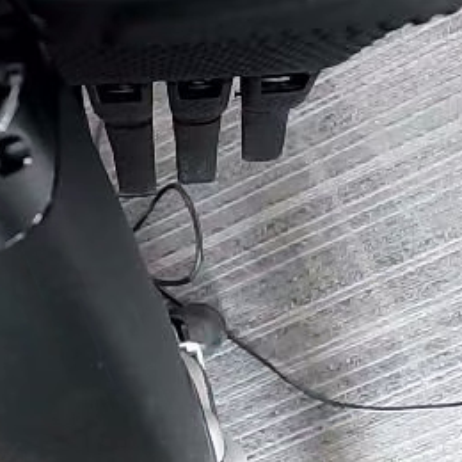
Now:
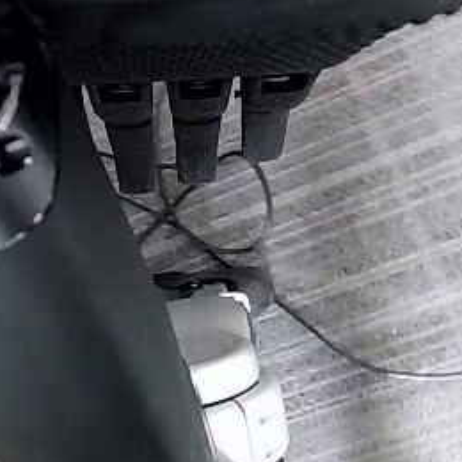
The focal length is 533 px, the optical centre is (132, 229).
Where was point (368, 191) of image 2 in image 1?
[310, 220]
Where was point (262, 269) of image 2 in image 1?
[212, 305]
